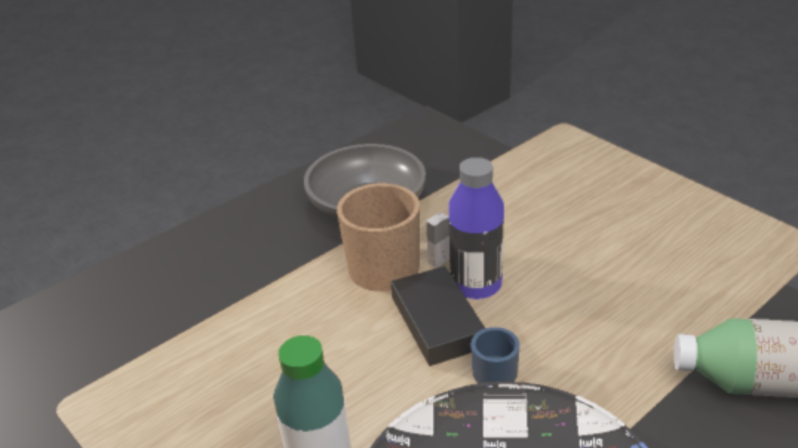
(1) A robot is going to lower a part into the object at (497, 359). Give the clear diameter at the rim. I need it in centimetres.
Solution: 3
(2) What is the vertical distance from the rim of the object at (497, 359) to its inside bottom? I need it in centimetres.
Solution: 3
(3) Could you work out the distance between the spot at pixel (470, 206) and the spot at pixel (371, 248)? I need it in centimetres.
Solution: 11
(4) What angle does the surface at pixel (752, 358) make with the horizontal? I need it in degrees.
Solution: 47
